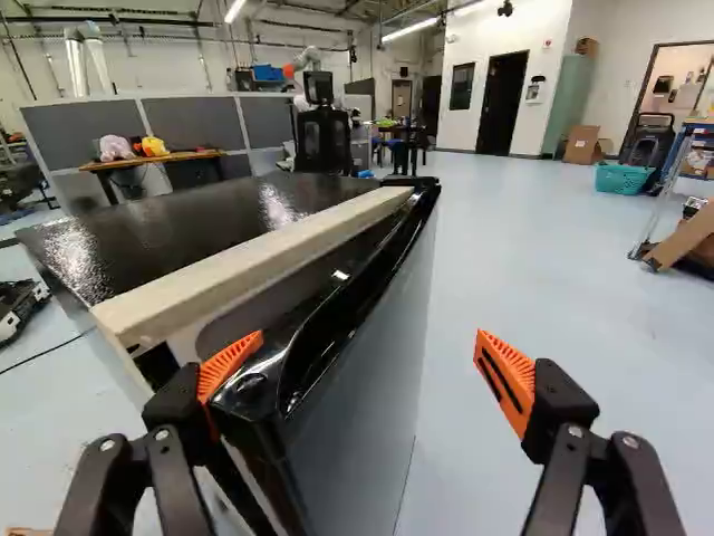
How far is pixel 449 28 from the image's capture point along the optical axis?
5998mm

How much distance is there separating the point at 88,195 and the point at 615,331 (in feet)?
12.77

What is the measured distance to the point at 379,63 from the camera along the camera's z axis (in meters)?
6.69

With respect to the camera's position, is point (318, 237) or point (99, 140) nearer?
point (318, 237)

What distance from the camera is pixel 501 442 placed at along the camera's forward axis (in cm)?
84.1

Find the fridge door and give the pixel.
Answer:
(375, 334)

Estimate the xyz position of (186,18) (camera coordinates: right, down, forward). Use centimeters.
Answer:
(-339.8, -487.3, 479.0)

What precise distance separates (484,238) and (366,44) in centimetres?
691.5

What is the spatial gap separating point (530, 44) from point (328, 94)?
18.968 ft

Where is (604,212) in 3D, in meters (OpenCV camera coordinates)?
(2.468, -0.694, 2.756)

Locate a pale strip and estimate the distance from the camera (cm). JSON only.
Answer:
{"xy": [258, 268], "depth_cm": 22.5}

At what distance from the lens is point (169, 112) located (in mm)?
2285

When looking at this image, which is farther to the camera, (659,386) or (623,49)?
(623,49)

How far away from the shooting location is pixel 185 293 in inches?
7.26

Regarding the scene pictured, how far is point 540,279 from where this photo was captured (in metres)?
1.70

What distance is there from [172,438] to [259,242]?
0.19 m

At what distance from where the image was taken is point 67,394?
3.291ft

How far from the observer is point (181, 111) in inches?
91.96
